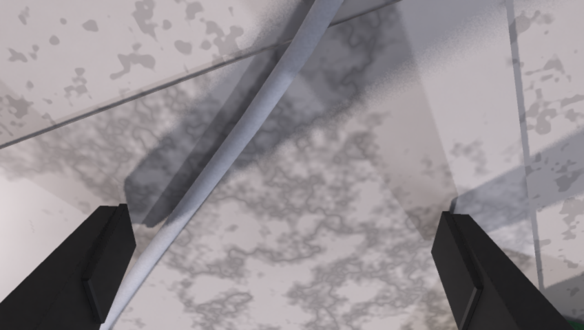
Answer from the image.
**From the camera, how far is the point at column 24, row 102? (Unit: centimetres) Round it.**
Approximately 12 cm

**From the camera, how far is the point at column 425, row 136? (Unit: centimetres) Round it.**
Approximately 12 cm

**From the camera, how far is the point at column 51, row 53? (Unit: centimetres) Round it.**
Approximately 11 cm

